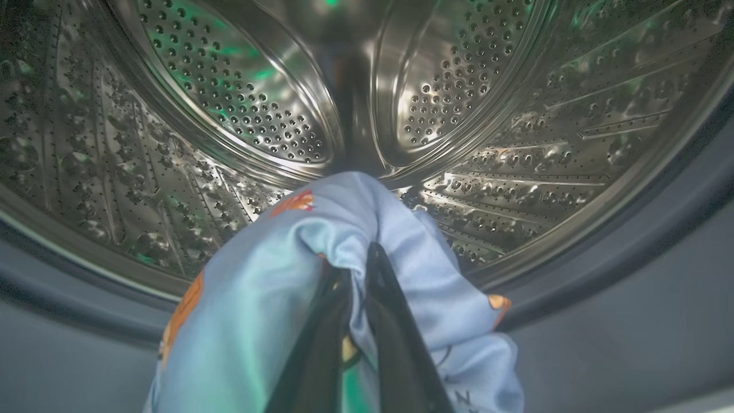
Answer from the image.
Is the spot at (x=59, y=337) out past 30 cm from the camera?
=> no
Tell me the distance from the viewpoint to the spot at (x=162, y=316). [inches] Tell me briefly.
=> The distance between the lens and the spot at (x=162, y=316) is 6.5 in.
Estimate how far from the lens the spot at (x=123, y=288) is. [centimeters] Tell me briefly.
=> The camera is separated from the spot at (x=123, y=288) by 15.7 cm.
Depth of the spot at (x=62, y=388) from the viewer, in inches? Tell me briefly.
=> The spot at (x=62, y=388) appears at a camera distance of 4.5 in.
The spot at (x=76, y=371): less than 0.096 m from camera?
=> no
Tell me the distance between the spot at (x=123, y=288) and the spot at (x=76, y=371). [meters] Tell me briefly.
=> Between the spot at (x=123, y=288) and the spot at (x=76, y=371), the distance is 0.047 m.
